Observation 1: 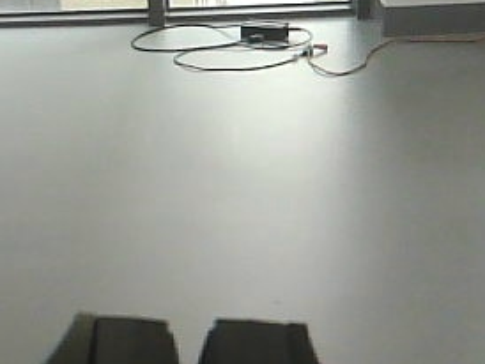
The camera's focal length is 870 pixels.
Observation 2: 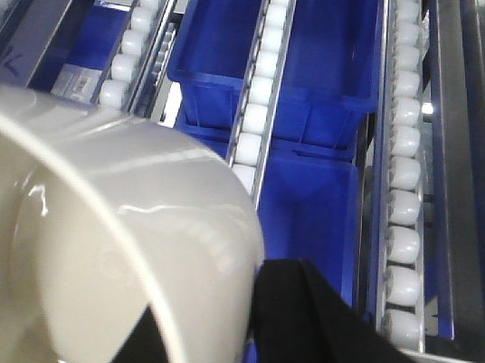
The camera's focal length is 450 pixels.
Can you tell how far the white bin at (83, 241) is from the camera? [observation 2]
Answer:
roughly 0.16 m
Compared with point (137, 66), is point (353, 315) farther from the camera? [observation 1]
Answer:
no
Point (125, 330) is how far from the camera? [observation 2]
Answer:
roughly 0.16 m
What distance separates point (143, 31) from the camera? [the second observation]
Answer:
roughly 0.49 m
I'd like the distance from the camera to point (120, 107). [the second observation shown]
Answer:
roughly 0.46 m
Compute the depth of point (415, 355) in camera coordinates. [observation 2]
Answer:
roughly 0.36 m
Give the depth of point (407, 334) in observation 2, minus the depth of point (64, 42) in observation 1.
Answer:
-2.82 m
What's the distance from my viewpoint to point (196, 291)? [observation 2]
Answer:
roughly 0.08 m
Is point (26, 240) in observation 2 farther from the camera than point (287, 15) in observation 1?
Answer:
no
